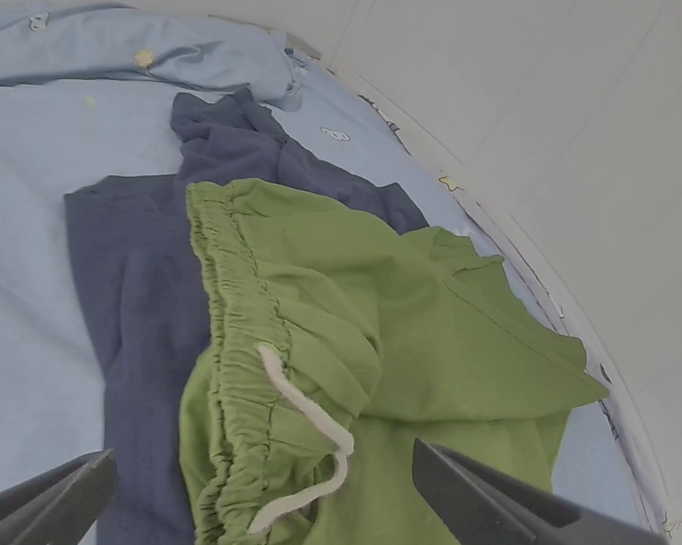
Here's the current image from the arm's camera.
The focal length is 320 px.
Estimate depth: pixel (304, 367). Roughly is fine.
~13 centimetres.
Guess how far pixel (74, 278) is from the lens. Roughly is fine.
~15 centimetres.
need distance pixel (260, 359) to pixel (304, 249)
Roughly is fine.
~10 centimetres.
